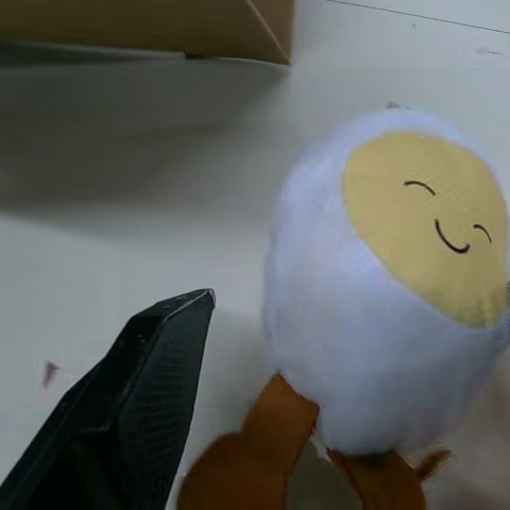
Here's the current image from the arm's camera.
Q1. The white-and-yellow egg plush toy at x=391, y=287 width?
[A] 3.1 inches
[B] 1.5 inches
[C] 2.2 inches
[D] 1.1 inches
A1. C

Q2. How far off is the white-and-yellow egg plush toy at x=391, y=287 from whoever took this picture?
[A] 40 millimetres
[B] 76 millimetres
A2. B

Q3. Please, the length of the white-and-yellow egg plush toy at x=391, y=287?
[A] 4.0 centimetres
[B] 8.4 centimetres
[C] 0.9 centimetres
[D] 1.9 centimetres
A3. B

